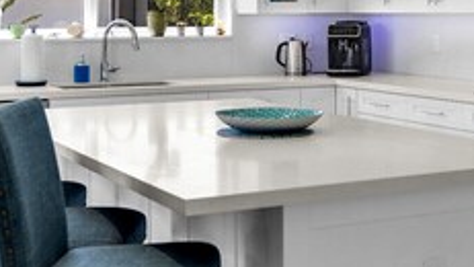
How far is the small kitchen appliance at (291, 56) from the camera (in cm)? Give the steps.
Opposite edges: (291, 36), (291, 76)
True span ≈ 26.1 cm
Span in pixels = 76 - 36 = 40 px
Focal length ≈ 970 px
Distance = focal length * true span / span in pixels = 970 * 26.1 / 40 = 632.9 cm
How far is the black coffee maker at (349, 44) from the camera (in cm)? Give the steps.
Opposite edges: (349, 19), (349, 76)
True span ≈ 37.2 cm
Span in pixels = 76 - 19 = 57 px
Distance = focal length * true span / span in pixels = 970 * 37.2 / 57 = 633.1 cm
